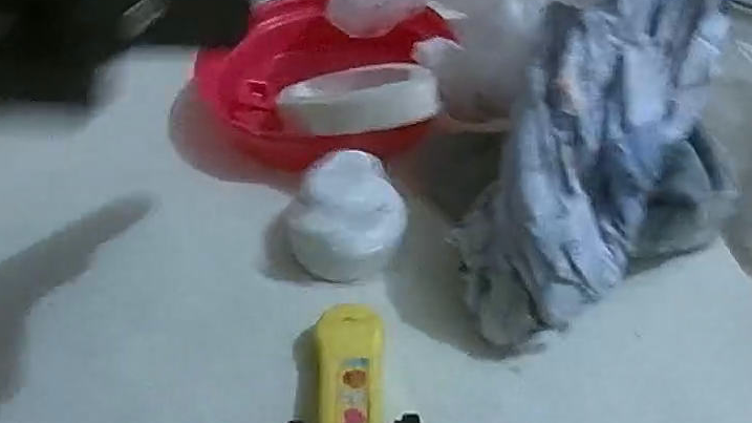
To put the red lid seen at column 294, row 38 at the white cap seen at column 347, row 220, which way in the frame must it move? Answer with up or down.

Down

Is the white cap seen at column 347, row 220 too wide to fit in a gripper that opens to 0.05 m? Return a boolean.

False

